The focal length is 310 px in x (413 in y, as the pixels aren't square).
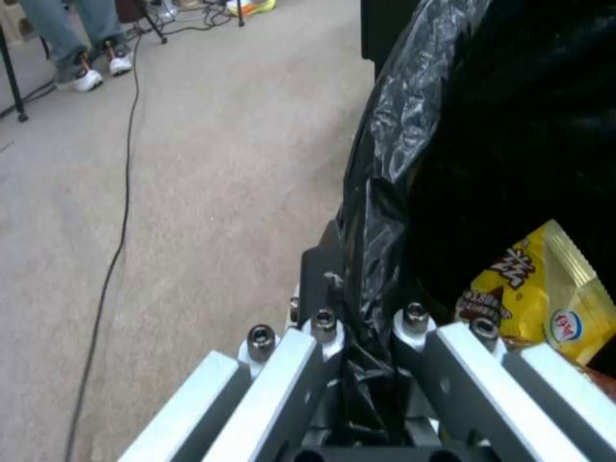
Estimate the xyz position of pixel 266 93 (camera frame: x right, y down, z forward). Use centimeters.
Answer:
(-13.2, -33.9, 100.4)

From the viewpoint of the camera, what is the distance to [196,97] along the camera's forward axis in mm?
1062

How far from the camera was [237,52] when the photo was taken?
4.219 feet

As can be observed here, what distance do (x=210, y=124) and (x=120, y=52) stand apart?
0.69 meters

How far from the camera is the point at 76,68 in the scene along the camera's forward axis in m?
1.21

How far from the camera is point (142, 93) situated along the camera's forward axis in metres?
1.15

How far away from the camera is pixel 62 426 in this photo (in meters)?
0.43

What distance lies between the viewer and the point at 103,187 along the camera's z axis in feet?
2.58

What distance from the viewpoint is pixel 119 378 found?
0.46m

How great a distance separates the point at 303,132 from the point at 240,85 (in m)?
0.39

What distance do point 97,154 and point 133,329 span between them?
592 millimetres

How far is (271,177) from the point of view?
2.329 ft

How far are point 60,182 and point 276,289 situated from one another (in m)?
0.72

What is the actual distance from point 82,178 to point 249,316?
25.59 inches

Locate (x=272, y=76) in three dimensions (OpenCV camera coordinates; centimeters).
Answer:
(-12.3, -41.4, 109.1)

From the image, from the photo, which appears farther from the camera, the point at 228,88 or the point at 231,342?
the point at 228,88

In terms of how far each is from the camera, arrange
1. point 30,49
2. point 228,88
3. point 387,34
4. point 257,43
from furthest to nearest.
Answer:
point 30,49
point 257,43
point 228,88
point 387,34

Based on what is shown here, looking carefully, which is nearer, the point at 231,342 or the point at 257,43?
the point at 231,342

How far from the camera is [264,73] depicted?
3.667 feet

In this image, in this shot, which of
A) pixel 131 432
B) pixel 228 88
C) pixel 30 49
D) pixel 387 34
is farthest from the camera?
pixel 30 49

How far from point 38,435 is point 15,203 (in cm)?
60.2

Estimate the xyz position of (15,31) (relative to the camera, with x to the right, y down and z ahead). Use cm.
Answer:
(-162.2, -84.1, 171.8)

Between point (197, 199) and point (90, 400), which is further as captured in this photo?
point (197, 199)
